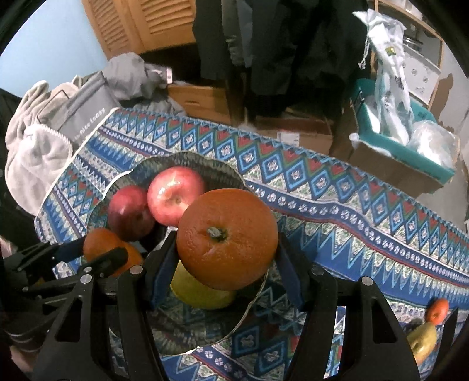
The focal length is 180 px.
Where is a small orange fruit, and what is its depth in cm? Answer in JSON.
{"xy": [227, 238], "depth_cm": 8.6}
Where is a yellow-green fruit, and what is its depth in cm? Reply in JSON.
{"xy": [186, 287], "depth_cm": 13.8}
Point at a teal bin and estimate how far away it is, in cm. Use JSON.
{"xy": [363, 88], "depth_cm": 33.1}
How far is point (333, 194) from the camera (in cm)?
18.6
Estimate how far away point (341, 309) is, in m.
0.129
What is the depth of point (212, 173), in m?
0.211
